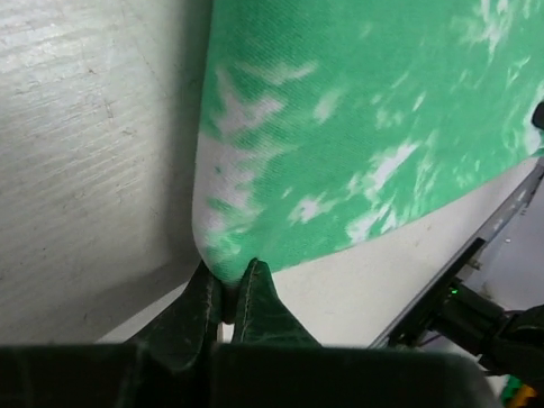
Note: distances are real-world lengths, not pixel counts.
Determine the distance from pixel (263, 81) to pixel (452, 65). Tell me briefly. The distance separating pixel (263, 81) and pixel (452, 65) is roughly 99 mm.
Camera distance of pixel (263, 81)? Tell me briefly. From the lens, pixel (263, 81) is about 107 mm away.
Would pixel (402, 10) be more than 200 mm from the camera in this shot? no
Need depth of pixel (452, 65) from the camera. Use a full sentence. From the viewpoint of this photo, pixel (452, 65) is 172 mm away.
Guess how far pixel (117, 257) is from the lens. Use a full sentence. Relative to the camera, pixel (117, 257) sits at a depth of 119 mm.
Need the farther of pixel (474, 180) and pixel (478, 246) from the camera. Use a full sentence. Of pixel (474, 180) and pixel (478, 246), the camera is farther from pixel (478, 246).
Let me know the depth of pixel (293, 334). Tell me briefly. The camera's distance to pixel (293, 334) comes out to 83 mm.
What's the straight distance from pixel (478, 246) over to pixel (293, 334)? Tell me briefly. The distance from pixel (478, 246) to pixel (293, 334) is 521 mm.
